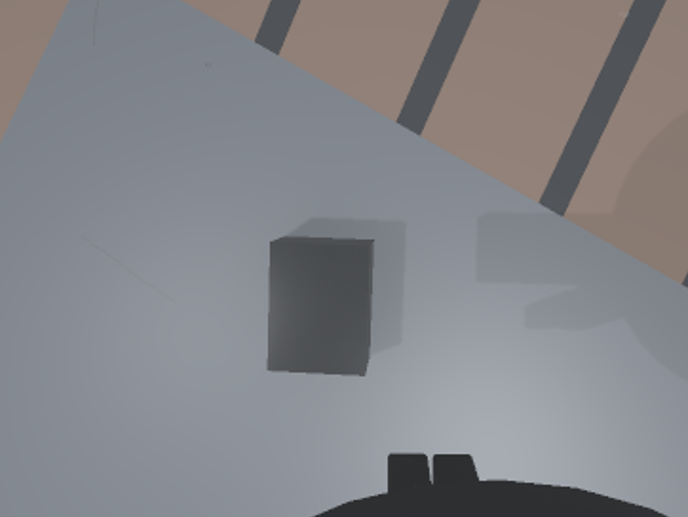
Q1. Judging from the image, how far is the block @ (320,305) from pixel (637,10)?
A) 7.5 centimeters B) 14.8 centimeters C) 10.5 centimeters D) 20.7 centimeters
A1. B

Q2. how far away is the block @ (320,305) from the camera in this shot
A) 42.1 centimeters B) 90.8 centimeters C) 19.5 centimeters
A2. C

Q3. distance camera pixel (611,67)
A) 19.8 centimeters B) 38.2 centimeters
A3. A

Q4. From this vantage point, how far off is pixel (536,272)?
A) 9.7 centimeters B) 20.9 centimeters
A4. B

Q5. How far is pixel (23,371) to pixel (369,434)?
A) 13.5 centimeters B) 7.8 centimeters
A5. A

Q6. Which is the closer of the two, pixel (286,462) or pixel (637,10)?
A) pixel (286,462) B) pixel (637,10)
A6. B

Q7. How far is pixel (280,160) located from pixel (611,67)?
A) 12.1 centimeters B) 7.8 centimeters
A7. A

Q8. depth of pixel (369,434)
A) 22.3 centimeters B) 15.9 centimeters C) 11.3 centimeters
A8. A

